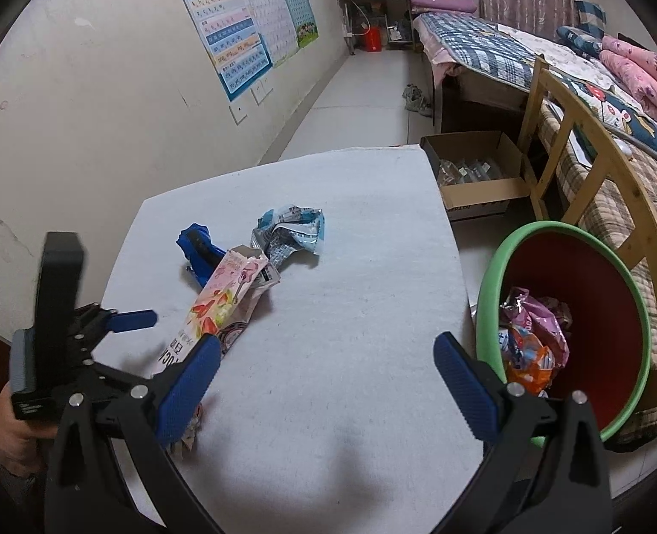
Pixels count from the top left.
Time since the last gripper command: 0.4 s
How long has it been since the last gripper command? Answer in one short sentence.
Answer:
It has been 0.4 s since the last gripper command.
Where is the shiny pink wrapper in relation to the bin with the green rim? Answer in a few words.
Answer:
Inside the bin
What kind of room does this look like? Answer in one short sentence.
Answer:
It looks like a bedroom with beds along one side.
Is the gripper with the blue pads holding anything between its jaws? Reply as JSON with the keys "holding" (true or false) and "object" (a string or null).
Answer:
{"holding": false, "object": null}
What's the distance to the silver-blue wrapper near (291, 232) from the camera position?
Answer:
268 mm.
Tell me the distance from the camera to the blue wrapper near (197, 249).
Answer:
269 mm.
